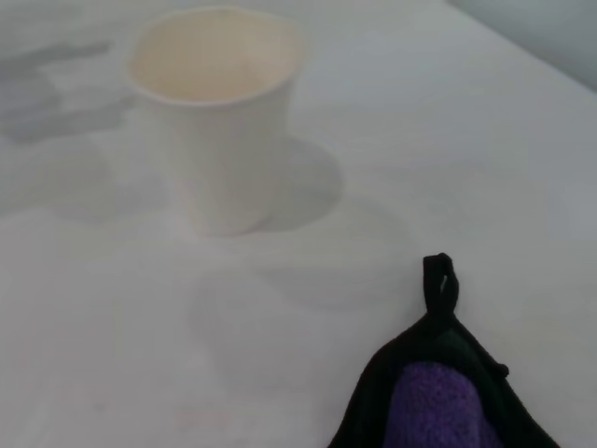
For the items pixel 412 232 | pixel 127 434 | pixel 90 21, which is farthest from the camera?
pixel 90 21

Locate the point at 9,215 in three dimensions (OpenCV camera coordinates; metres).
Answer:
(-0.139, -0.005, 0.269)

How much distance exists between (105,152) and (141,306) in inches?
4.14

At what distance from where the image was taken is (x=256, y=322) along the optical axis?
0.234 metres

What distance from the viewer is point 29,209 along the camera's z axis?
27.1 centimetres

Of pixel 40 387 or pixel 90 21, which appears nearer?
pixel 40 387

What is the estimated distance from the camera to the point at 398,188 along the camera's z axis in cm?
29.5

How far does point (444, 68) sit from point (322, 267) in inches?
7.61

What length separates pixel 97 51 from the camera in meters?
0.370

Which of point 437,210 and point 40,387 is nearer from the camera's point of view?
point 40,387

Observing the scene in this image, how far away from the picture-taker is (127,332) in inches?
8.97

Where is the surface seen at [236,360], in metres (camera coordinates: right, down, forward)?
(-0.027, 0.053, 0.221)

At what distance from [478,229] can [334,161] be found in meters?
0.084

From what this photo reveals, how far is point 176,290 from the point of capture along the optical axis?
0.243 metres

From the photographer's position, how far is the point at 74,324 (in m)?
0.229

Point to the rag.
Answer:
[439, 397]

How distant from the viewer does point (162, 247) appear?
0.851 ft

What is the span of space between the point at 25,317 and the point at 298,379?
0.371ft
